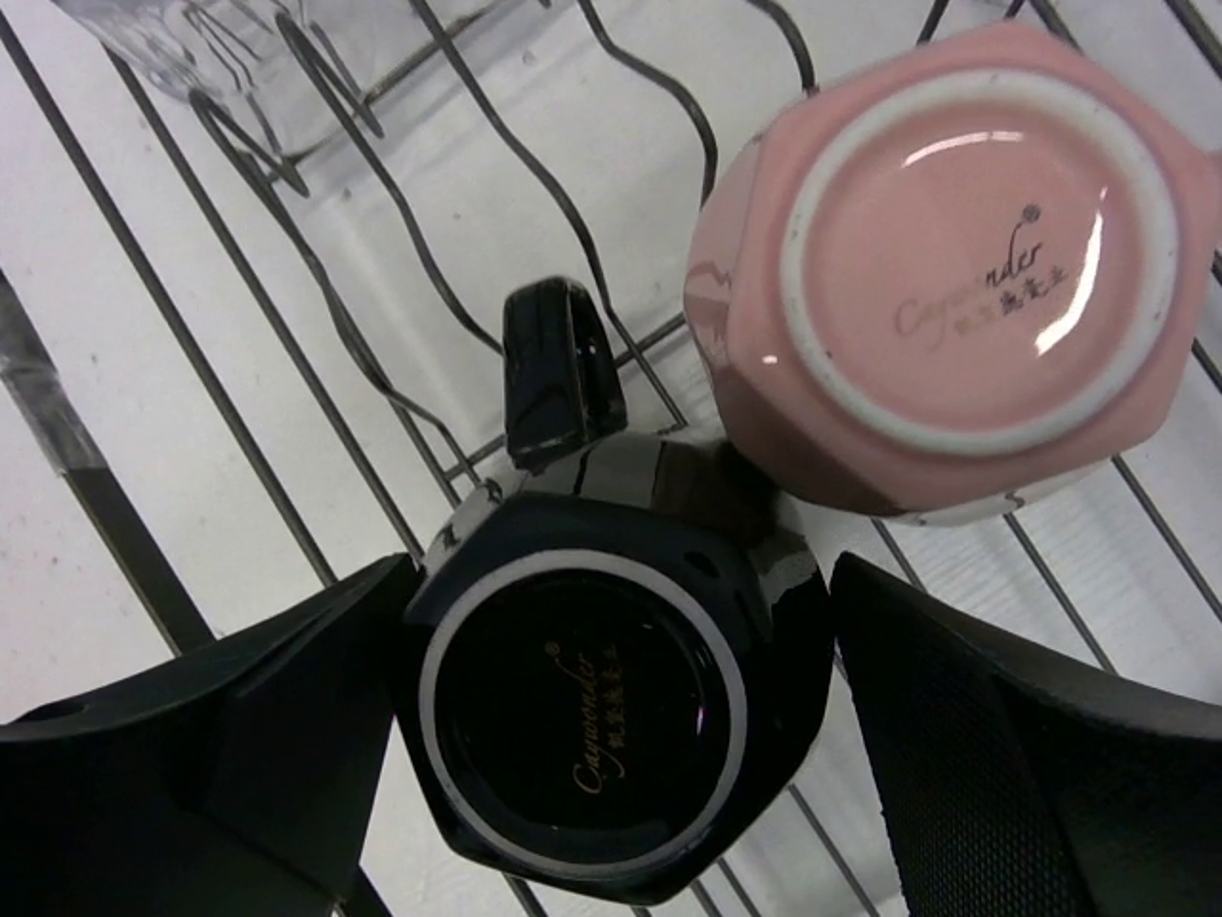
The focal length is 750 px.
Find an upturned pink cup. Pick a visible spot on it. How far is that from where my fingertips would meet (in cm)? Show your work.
Where the fingertips would meet: at (619, 560), depth ≈ 14.9 cm
Upturned pink cup: at (955, 268), depth ≈ 9.4 cm
Forward = object depth - fingertip depth = 9.4 - 14.9 = -5.5 cm
Right of the fingertips ≈ 4.3 cm
Down from the fingertips ≈ -4.3 cm
Total distance = sqrt(forward^2 + right^2 + down^2) = sqrt((-5.5)^2 + 4.3^2 + (-4.3)^2) = 8.2 cm
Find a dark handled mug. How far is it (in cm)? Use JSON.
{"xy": [592, 746], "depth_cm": 10.3}
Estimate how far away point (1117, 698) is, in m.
0.078
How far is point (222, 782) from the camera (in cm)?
7.9
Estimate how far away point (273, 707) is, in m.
0.091
